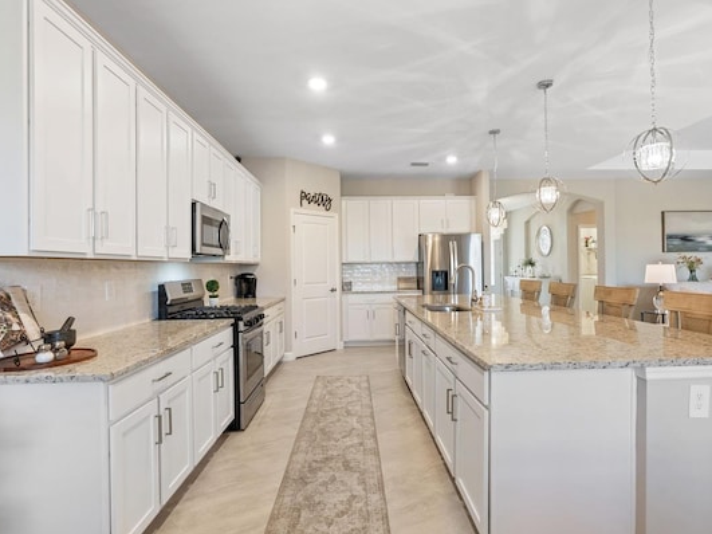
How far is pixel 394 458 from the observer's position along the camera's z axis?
103 inches

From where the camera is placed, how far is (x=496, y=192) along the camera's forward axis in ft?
22.2

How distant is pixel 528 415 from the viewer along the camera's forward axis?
62.2 inches

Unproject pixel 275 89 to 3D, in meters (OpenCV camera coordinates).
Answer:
(-0.65, -1.45, 3.27)

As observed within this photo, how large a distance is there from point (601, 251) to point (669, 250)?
118 cm

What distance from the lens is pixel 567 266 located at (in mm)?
8422

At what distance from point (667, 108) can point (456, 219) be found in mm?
3091

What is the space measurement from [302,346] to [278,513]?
3458mm

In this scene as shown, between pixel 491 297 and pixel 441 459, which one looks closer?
pixel 441 459

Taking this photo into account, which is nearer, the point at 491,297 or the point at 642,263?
the point at 491,297

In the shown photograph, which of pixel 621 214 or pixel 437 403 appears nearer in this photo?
pixel 437 403

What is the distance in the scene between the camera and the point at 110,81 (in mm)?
2034

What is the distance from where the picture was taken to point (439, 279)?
605cm

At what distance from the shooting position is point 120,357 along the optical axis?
1.79 m

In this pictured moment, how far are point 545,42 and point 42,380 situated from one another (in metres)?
3.21

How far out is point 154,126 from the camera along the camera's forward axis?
2493 millimetres

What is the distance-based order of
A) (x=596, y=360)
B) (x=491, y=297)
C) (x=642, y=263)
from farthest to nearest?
(x=642, y=263) → (x=491, y=297) → (x=596, y=360)

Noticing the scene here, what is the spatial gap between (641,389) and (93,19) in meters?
3.39

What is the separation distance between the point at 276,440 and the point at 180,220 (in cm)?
173

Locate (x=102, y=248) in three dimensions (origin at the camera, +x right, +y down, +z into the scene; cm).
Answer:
(-124, -9, 200)

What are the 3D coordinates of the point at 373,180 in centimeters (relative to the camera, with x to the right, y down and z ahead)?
(30, -145, 666)

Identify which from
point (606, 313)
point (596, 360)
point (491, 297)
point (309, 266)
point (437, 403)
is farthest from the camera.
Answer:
point (309, 266)

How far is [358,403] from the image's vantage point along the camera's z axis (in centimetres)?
366
